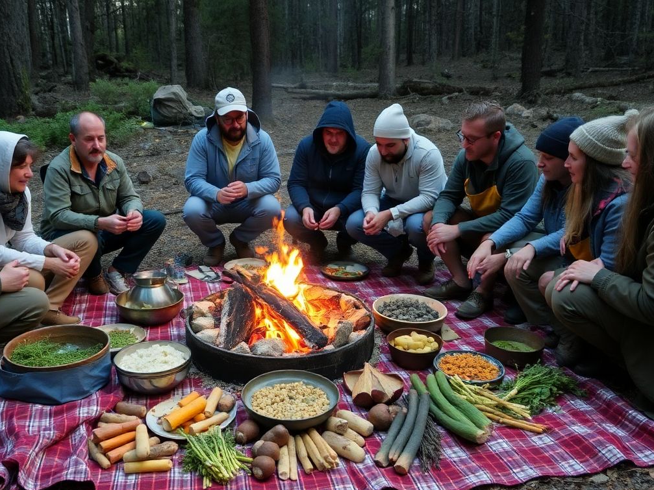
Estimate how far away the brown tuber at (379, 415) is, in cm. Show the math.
Edge pixels: (380, 403), (380, 431)
Physical size ≈ 15.8 cm
Size in the image = 431 - 403 = 28 px
Focal length ≈ 530 px
Depth = focal length * physical size / size in the image = 530 * 15.8 / 28 = 299.1 cm
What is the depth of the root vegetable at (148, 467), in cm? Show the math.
Edge pixels: (123, 468), (172, 464)
Physical size ≈ 25.0 cm
Size in the image = sqrt((172 - 123)^2 + (468 - 464)^2) = 49 px
Depth = focal length * physical size / size in the image = 530 * 25.0 / 49 = 270.4 cm
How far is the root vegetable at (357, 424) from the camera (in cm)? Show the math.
Edge pixels: (336, 411), (372, 432)
Physical size ≈ 23.9 cm
Size in the image = sqrt((372 - 336)^2 + (432 - 411)^2) = 42 px
Depth = focal length * physical size / size in the image = 530 * 23.9 / 42 = 301.6 cm
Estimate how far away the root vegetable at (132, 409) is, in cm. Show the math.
Edge pixels: (114, 406), (146, 412)
Physical size ≈ 18.9 cm
Size in the image = sqrt((146 - 114)^2 + (412 - 406)^2) = 33 px
Depth = focal length * physical size / size in the image = 530 * 18.9 / 33 = 303.5 cm
